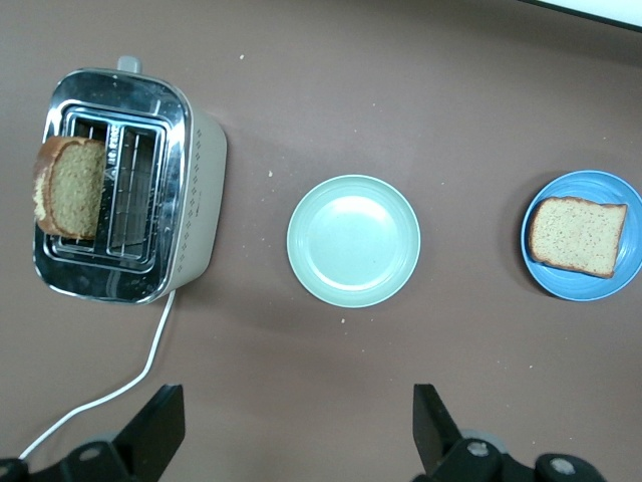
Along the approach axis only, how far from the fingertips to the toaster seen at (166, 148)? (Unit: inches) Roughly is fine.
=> 10 inches.
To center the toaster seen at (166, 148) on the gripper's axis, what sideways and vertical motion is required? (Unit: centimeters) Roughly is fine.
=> Left 16 centimeters / up 14 centimeters.
